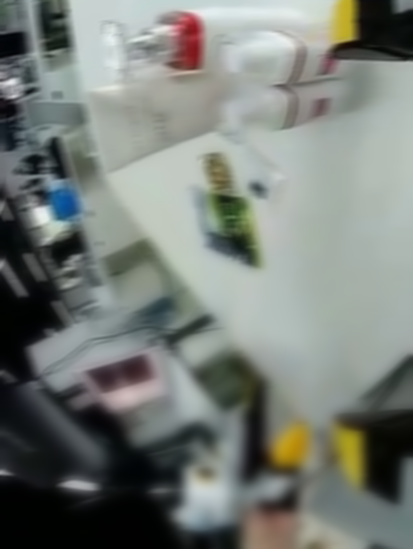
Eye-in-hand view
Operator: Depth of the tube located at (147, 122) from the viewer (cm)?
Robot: 17.9 centimetres
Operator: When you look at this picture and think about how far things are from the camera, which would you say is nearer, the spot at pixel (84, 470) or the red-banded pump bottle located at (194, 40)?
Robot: the red-banded pump bottle located at (194, 40)
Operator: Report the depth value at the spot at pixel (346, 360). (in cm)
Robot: 37.4 centimetres
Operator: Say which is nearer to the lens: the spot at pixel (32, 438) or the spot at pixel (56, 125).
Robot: the spot at pixel (32, 438)
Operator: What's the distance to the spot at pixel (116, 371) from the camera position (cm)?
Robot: 78.3 centimetres
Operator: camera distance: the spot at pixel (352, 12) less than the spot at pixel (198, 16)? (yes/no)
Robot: yes
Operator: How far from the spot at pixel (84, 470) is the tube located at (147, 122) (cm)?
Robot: 111.5 centimetres
